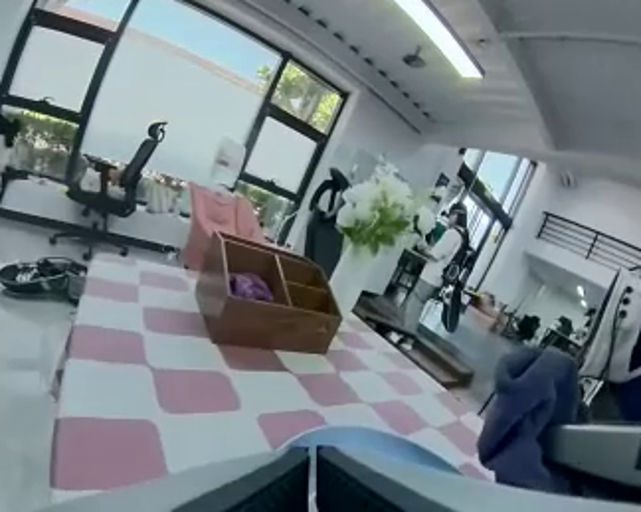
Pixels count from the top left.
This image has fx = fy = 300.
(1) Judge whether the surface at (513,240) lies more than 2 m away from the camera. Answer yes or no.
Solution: yes
